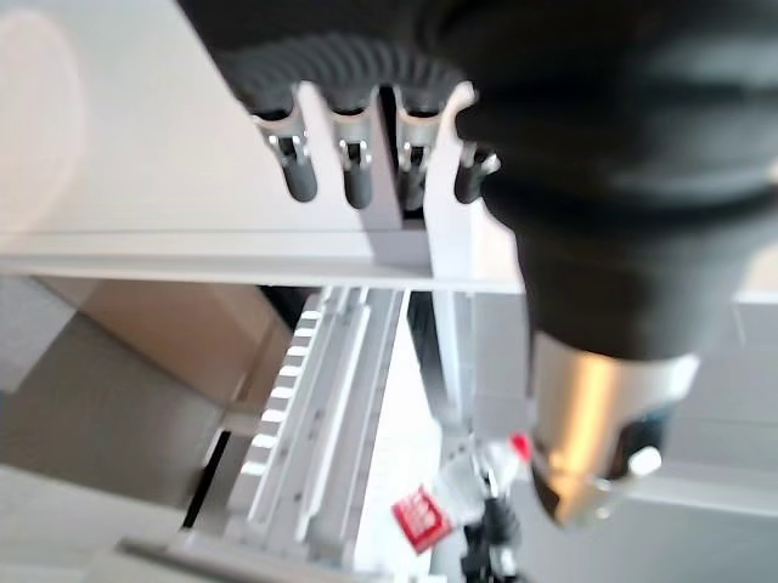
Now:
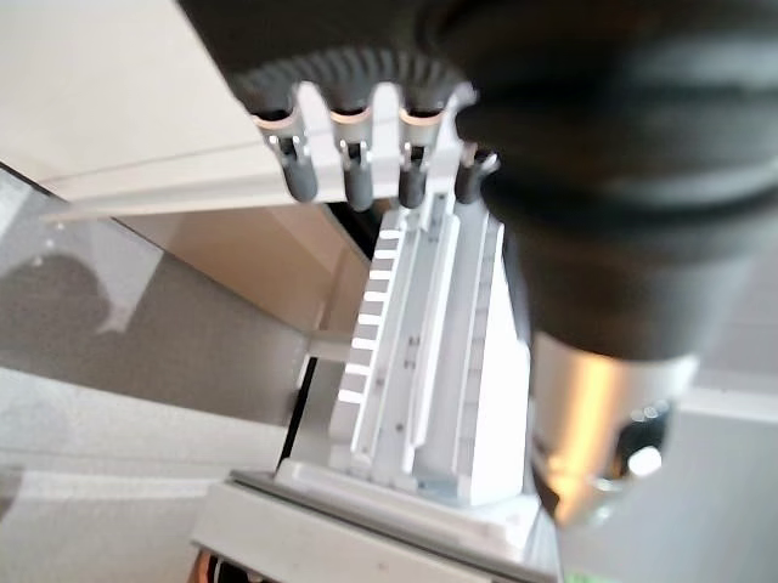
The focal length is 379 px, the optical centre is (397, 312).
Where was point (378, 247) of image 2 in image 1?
[299, 325]
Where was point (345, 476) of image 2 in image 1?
[239, 545]
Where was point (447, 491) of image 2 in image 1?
[334, 558]
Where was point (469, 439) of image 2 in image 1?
[359, 506]
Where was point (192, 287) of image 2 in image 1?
[103, 350]
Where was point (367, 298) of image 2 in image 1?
[283, 372]
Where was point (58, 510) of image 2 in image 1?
out of view
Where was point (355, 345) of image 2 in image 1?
[265, 418]
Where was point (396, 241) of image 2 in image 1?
[315, 321]
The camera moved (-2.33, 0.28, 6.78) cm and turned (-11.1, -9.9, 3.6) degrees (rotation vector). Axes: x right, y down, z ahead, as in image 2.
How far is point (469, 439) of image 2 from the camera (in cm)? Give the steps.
Same point in image 1: (359, 506)
Lens distortion: small
With the camera's turn undone = (359, 506) rotated by (11.1, 9.9, -3.6) degrees = (434, 421)
Shift in x = 434 − 469 = -35 px
Pixels from centre = 434 − 397 = 37 px
Depth = (focal length × move right − pixels from centre × move ahead) ÷ shift = (379 × (-2.33) − 37 × 6.78) ÷ (-35) = (-883.07 − 250.86) ÷ (-35) = -1133.93 ÷ (-35) = 32.4 cm
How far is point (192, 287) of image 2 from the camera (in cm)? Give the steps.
Same point in image 1: (103, 350)
Lens distortion: small
With the camera's turn undone = (103, 350) rotated by (11.1, 9.9, -3.6) degrees = (198, 291)
Shift in x = 198 − 192 = 6 px, too small to triangulate
Estimated depth ≈ 85.8 cm
